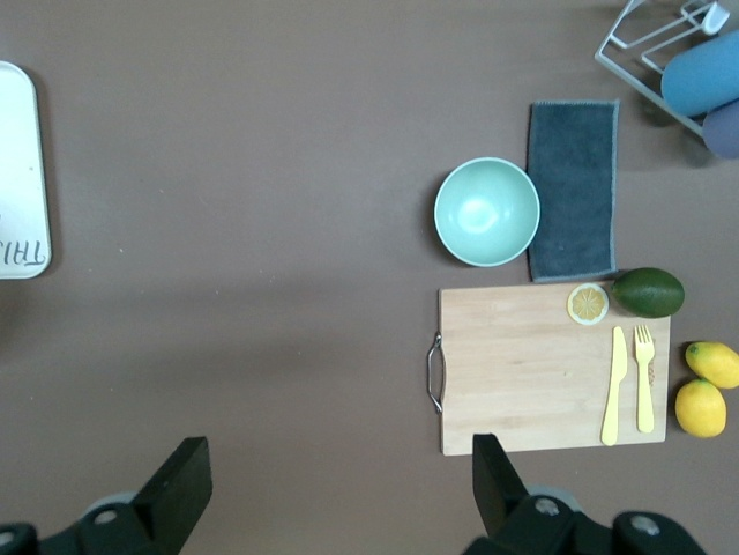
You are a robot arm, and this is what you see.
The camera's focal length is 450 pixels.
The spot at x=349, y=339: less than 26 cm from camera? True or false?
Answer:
false
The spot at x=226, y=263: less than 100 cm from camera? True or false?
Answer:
true
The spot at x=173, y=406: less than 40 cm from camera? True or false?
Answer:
false
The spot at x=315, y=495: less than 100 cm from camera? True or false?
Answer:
true
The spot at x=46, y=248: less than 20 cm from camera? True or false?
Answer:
false
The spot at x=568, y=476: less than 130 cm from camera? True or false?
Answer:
true
